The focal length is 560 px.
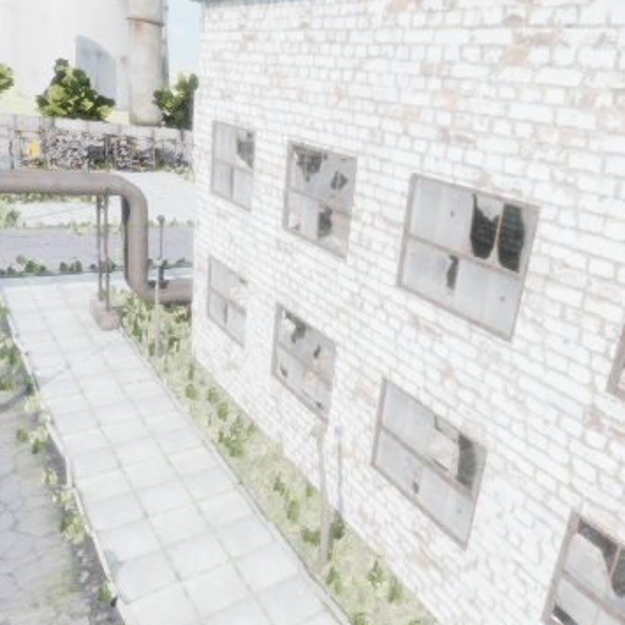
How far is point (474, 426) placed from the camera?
9.06 metres

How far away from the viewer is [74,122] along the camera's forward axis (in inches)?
2279

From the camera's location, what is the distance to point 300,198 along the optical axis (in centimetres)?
2011

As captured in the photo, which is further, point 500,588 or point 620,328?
point 500,588

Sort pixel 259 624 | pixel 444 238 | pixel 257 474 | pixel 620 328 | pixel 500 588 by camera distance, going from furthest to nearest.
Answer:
pixel 444 238 > pixel 257 474 > pixel 259 624 > pixel 500 588 > pixel 620 328

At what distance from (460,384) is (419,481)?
17.5ft

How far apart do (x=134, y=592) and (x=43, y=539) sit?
2.43 meters

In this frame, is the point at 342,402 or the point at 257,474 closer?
the point at 342,402

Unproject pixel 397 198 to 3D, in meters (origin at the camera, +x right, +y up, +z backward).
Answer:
(1.60, 2.10, -10.13)

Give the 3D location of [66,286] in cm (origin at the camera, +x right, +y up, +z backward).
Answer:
(-1000, 115, -2579)

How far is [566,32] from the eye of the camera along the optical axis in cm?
680

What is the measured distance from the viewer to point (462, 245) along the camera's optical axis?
19378 mm

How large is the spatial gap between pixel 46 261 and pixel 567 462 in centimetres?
2604

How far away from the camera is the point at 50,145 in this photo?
175ft

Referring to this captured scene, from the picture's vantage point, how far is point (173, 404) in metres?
17.3

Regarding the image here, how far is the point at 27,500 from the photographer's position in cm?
1328

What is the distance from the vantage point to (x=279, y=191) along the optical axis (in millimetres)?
13904

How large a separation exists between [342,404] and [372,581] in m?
3.58

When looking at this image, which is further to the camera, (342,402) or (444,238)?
(444,238)

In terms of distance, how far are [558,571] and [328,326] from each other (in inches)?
265

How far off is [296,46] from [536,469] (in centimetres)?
1002

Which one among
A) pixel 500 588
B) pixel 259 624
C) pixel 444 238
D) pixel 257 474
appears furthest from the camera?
pixel 444 238

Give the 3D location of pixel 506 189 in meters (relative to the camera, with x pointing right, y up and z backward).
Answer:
(2.89, 1.83, -7.93)
